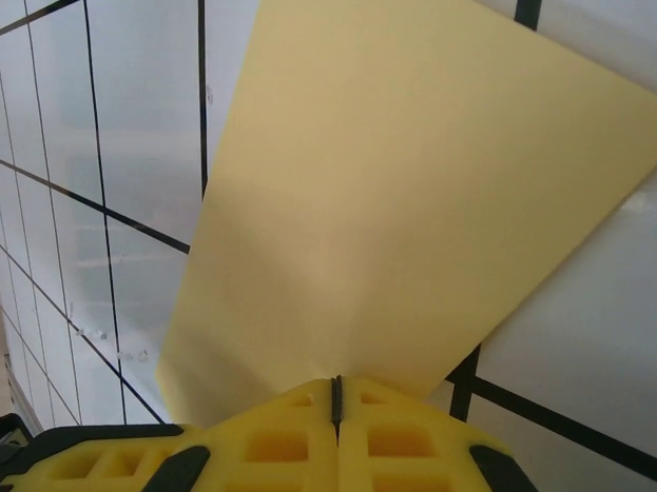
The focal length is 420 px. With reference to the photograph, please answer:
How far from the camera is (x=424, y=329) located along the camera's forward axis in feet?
0.29

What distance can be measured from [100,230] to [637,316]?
236mm

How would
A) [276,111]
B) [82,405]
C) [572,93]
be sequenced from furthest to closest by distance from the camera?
[82,405], [276,111], [572,93]

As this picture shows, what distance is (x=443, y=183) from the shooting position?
0.265 feet

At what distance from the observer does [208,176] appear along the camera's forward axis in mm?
141

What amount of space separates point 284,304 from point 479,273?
60mm

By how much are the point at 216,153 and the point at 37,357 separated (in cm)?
41.7

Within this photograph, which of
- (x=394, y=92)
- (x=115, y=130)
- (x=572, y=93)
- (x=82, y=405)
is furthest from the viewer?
(x=82, y=405)

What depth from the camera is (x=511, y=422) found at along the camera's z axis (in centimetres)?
8.1

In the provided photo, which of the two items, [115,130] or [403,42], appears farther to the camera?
[115,130]

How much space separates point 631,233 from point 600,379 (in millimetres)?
25

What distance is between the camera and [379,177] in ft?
0.30

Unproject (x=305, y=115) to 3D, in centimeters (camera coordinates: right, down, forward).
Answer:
(-0.6, -3.2, 10.3)

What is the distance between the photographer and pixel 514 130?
70 mm

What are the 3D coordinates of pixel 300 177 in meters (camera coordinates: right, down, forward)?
(-0.007, -0.018, 0.108)

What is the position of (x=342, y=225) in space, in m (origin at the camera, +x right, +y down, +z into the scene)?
(0.003, -0.005, 0.100)

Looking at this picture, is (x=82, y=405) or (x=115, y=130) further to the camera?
(x=82, y=405)

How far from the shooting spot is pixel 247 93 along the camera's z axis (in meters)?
0.12

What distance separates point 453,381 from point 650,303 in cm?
3.9

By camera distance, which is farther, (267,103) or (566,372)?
(267,103)

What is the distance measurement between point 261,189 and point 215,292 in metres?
0.05

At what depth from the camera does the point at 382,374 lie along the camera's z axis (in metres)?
0.10

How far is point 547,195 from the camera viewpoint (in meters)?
0.07
